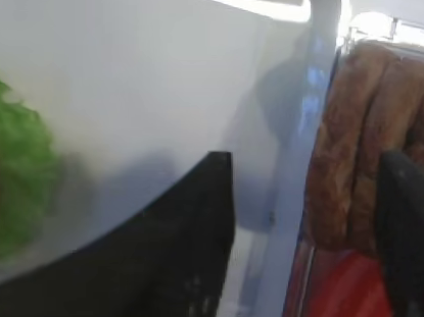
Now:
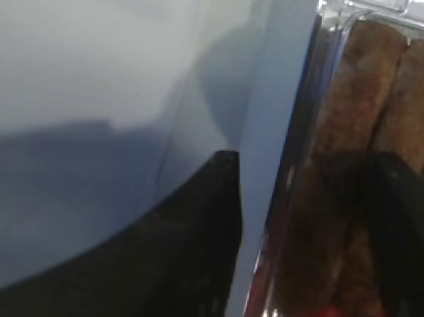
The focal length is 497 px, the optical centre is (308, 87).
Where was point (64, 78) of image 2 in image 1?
[173, 96]
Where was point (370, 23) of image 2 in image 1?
[368, 44]
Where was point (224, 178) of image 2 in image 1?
on the gripper
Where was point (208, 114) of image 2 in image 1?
[267, 122]
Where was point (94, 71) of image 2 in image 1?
[191, 92]
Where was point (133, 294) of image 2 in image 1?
on the gripper
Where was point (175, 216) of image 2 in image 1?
on the gripper
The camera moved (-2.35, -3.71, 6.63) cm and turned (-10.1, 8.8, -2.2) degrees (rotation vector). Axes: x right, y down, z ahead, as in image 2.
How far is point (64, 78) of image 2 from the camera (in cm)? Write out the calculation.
Same point in image 1: (173, 96)
Lens distortion: small
Corrected for the turn = (173, 96) rotated by (10.1, -8.8, 2.2) degrees = (86, -2)
Disparity in y = -2 - 78 = -80 px
Pixels from centre = -2 - 87 = -89 px
Depth = (focal length · move down - pixels from centre · move ahead) / disparity = (497 · (-3.71) - (-89) · 6.63) / (-80) = (-1843.87 - (-590.07)) / (-80) = -1253.8 / (-80) = 15.7 cm
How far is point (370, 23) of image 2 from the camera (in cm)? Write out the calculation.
Same point in image 1: (368, 44)
Lens distortion: small
Corrected for the turn = (368, 44) rotated by (10.1, -8.8, 2.2) degrees = (295, -45)
Disparity in x = 295 - 370 = -75 px
Pixels from centre = 295 - 308 = -13 px
Depth = (focal length · move right - pixels from centre · move ahead) / disparity = (497 · (-2.35) - (-13) · 6.63) / (-75) = (-1167.95 - (-86.19)) / (-75) = -1081.76 / (-75) = 14.4 cm
